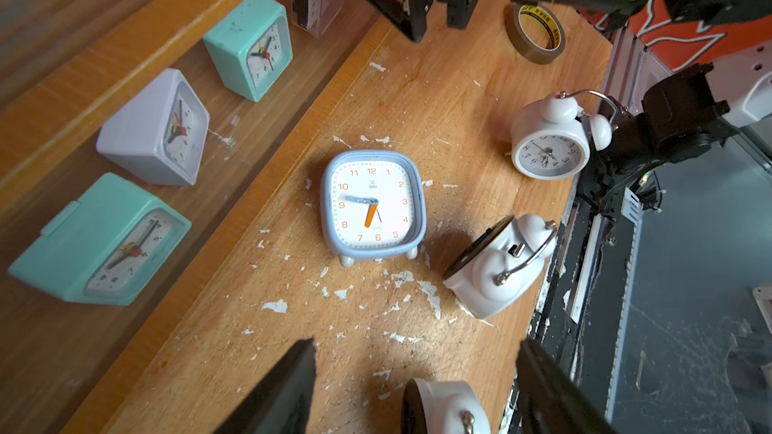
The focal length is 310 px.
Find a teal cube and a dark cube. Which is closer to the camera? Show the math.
Teal cube: pixel (108, 241), depth ≈ 16.1 cm
Dark cube: pixel (318, 4), depth ≈ 29.5 cm
Depths: 16.1 < 29.5
Answer: teal cube
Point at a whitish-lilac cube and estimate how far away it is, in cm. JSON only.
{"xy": [158, 128], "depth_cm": 18.4}
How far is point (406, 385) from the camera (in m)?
0.240
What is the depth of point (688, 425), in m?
0.363
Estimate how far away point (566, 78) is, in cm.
48.2
